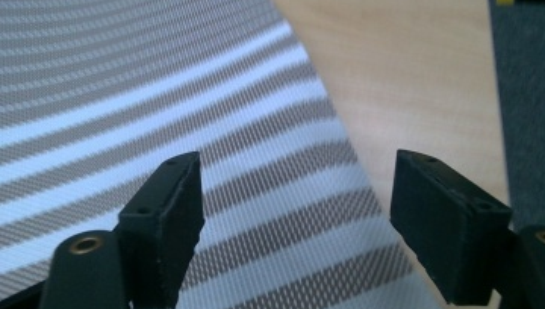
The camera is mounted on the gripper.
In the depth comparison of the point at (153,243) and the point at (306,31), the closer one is the point at (153,243).
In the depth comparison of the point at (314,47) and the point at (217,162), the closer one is the point at (217,162).
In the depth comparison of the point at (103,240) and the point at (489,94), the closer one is the point at (103,240).
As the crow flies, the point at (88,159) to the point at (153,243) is 137 millimetres.
